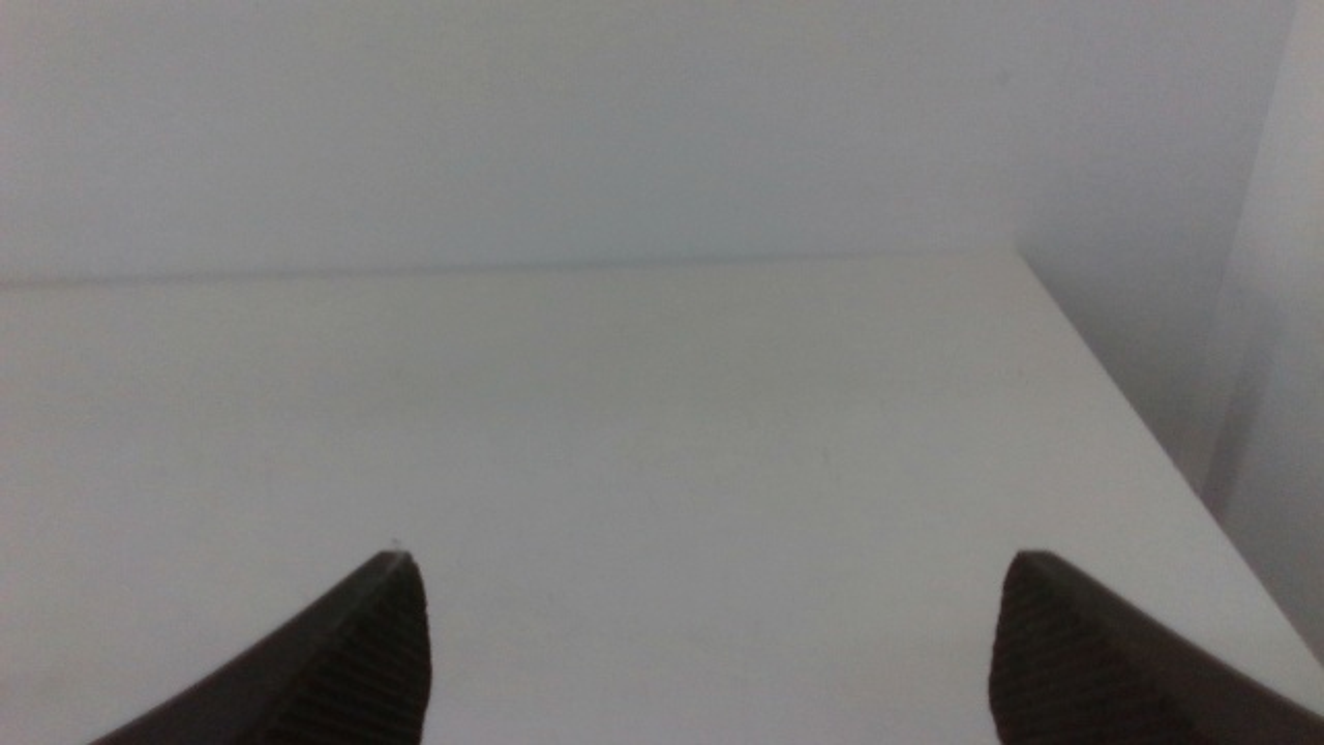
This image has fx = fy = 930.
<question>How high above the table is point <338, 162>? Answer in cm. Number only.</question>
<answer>7.7</answer>
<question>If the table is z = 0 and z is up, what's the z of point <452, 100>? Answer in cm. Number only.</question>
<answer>11.5</answer>
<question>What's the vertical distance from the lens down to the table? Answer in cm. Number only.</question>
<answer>25.7</answer>
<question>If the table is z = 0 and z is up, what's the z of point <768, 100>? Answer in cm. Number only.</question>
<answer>10.9</answer>
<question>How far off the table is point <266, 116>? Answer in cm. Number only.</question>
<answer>10.9</answer>
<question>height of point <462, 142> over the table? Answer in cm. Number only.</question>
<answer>8.9</answer>
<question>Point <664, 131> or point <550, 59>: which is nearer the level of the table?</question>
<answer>point <664, 131></answer>
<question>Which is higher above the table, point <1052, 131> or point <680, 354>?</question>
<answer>point <1052, 131></answer>
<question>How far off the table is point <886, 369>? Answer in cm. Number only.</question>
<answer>0.0</answer>
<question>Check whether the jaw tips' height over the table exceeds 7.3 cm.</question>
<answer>Yep</answer>
